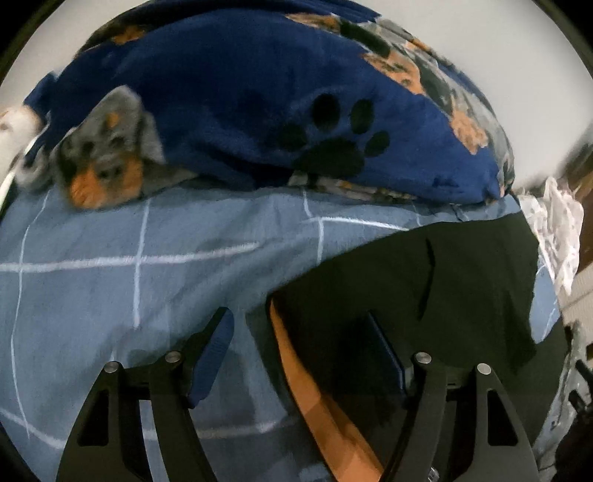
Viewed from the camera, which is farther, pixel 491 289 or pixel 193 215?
pixel 491 289

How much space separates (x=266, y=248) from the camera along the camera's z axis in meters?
0.129

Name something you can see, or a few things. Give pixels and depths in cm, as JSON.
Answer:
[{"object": "navy dog-print blanket", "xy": [259, 111], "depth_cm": 10.7}]

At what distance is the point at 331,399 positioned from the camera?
0.097 m

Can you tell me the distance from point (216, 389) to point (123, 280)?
0.079 metres

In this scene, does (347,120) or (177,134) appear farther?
(347,120)

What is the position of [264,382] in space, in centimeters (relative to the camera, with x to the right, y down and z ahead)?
(-1.7, 6.8, 10.3)

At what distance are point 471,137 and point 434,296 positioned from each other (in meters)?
0.174

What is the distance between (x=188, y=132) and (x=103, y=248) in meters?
0.090

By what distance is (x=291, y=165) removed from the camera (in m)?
0.143

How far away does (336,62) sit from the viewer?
0.106 m

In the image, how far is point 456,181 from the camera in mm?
183

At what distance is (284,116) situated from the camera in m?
0.113

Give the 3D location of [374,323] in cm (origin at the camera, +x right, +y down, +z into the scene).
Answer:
(3.4, 3.2, 9.2)

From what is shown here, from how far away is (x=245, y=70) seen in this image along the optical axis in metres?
0.094

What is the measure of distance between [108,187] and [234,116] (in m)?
0.096

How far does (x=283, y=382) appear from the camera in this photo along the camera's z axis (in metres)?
0.105

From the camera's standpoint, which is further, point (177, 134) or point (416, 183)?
point (416, 183)
